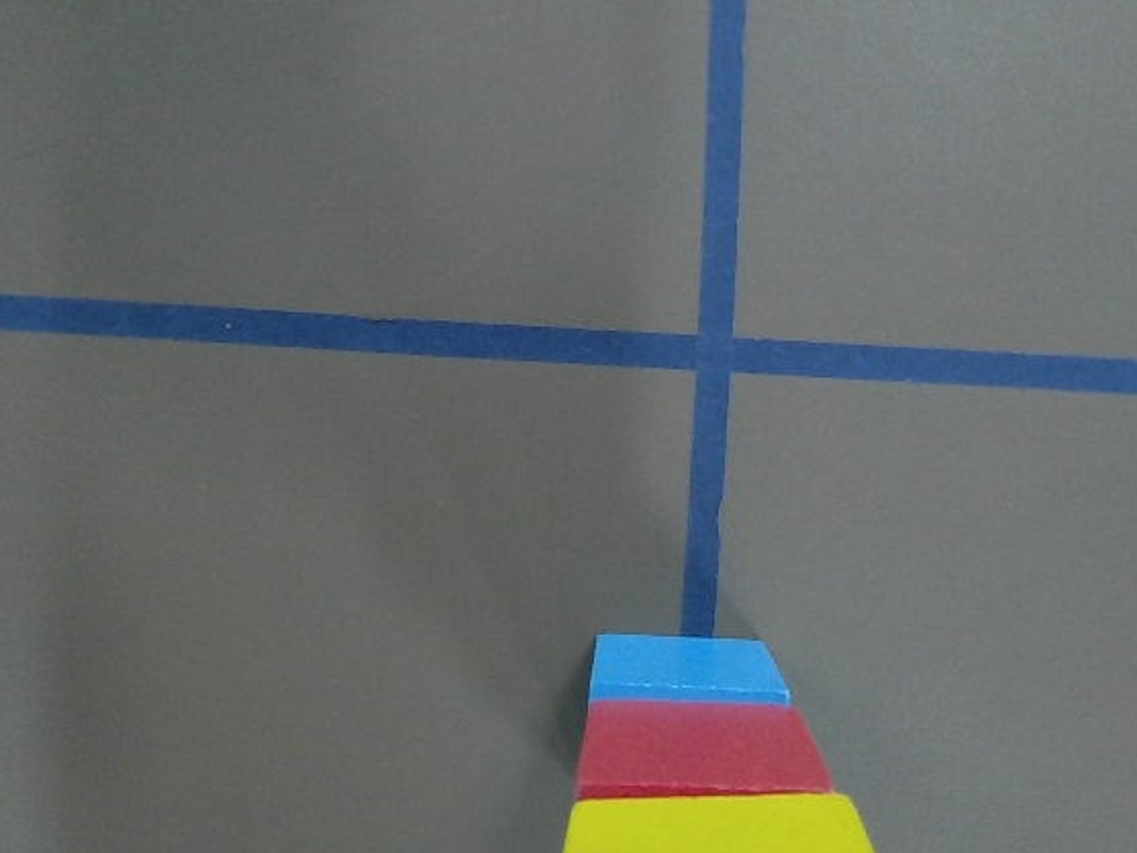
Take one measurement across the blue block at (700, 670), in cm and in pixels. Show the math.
Physical span ≈ 4.8 cm
Edges: (593, 669), (778, 671)
Span in the image = √((778 − 593)² + (671 − 669)²) = 185 px
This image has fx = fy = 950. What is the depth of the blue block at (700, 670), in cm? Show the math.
Distance = focal length × physical span / span in the image = 950 × 4.8 / 185 = 24.6 cm
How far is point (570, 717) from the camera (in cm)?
27.7
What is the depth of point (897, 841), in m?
0.281
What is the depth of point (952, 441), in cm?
27.3
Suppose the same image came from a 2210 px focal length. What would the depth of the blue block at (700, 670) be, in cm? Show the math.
Distance = focal length × physical span / span in the image = 2210 × 4.8 / 185 = 57.3 cm
